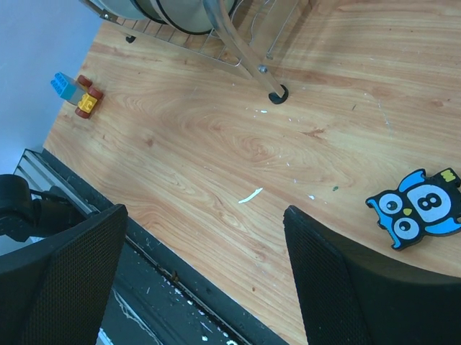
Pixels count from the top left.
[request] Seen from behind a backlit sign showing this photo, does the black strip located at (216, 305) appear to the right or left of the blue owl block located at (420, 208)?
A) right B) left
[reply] A) right
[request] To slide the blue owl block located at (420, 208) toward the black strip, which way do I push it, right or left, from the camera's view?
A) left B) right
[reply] A) left
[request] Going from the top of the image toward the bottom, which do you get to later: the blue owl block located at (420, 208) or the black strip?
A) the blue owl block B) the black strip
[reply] B) the black strip
